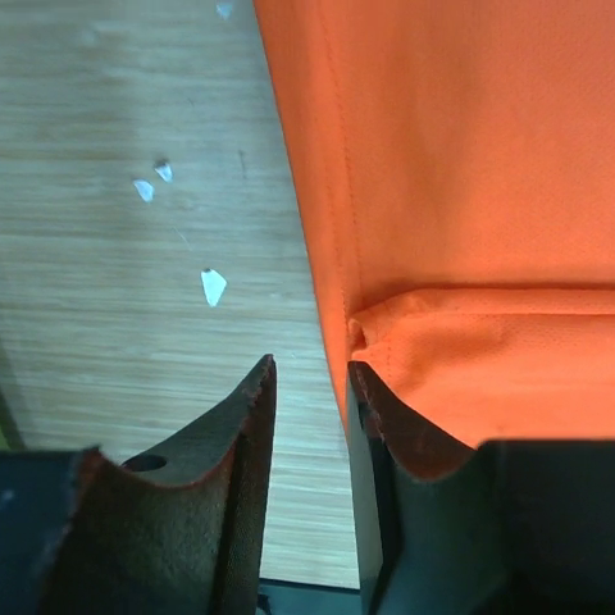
fingertips to the orange cloth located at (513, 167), forward component along the tool axis only?
4 cm.
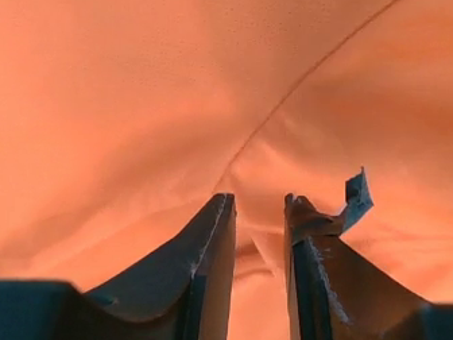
fingertips to the orange t-shirt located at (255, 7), forward component along the tool axis only?
6 cm.
